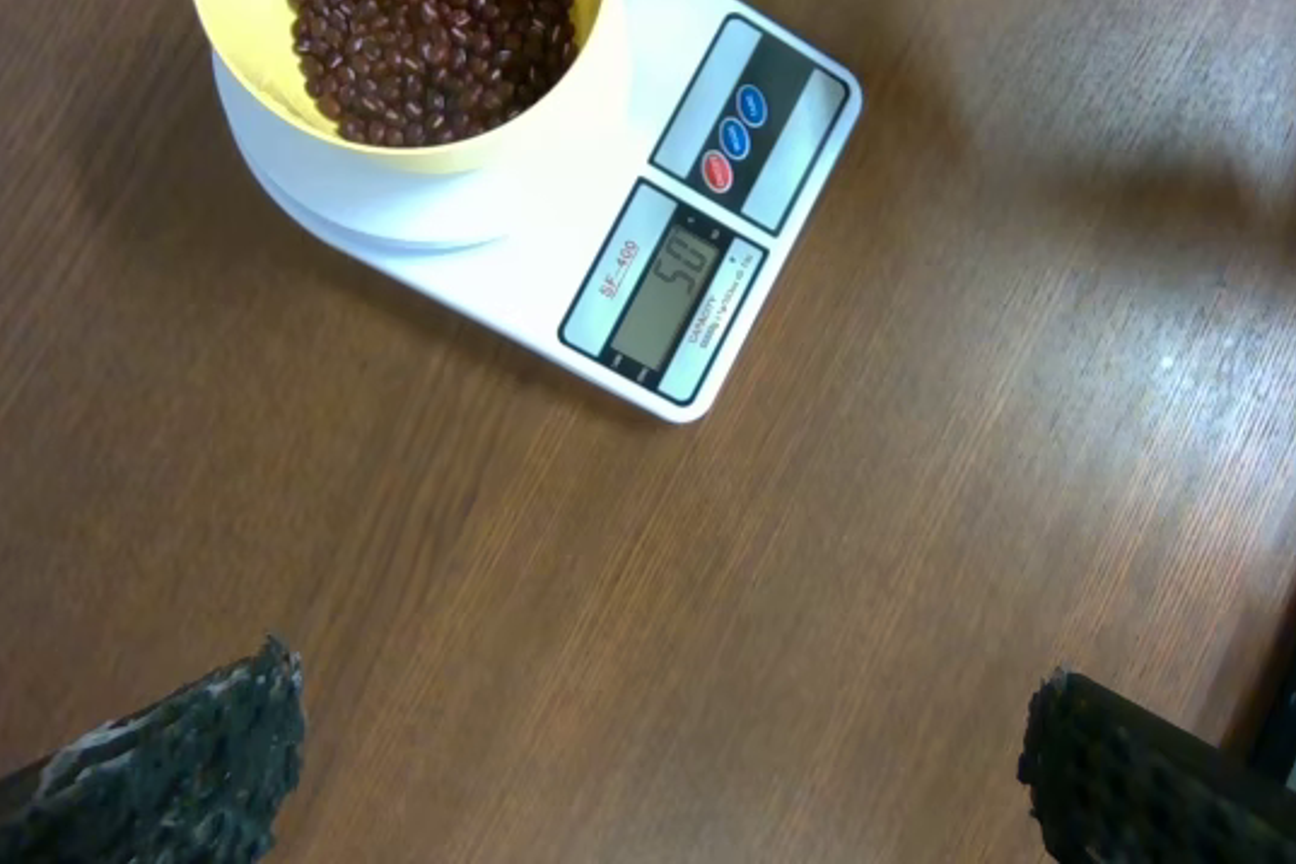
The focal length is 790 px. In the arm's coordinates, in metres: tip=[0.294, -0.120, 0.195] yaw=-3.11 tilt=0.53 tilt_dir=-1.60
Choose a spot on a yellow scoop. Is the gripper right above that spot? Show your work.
Yellow scoop: pixel (249, 34)
Where the gripper would land: (656, 560)
Gap right in the picture ≈ -0.125 m
Gap up in the picture ≈ 0.162 m
Picture right, in the arm's axes = (cos(yaw), sin(yaw)) = (cos(-3.11), sin(-3.11)) = (-1.000, -0.032)
Picture up, in the arm's axes = (-sin(yaw), cos(yaw)) = (0.032, -1.000)
Move = gap right × picture right + gap up × picture up = -0.125 × (-1.000, -0.032) + 0.162 × (0.032, -1.000) = (0.130, -0.158) m
Goal = tip + move = (0.294, -0.120) + (0.130, -0.158) = (0.424, -0.278) m
Distance to move = √(0.130² + (-0.158)²) = 0.205 m
Lined up (within 0.02 m)? 0.205 ≥ 0.02, so no
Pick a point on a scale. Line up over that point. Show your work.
Scale: pixel (604, 247)
Where the gripper would land: (656, 560)
Gap right in the picture ≈ -0.020 m
Gap up in the picture ≈ 0.115 m
Picture right, in the arm's axes = (cos(yaw), sin(yaw)) = (cos(-3.11), sin(-3.11)) = (-1.000, -0.032)
Picture up, in the arm's axes = (-sin(yaw), cos(yaw)) = (0.032, -1.000)
Move = gap right × picture right + gap up × picture up = -0.020 × (-1.000, -0.032) + 0.115 × (0.032, -1.000) = (0.024, -0.114) m
Goal = tip + move = (0.294, -0.120) + (0.024, -0.114) = (0.318, -0.234) m
Distance to move = √(0.024² + (-0.114)²) = 0.116 m
Lined up already (within 0.02 m)? 0.116 ≥ 0.02, so no
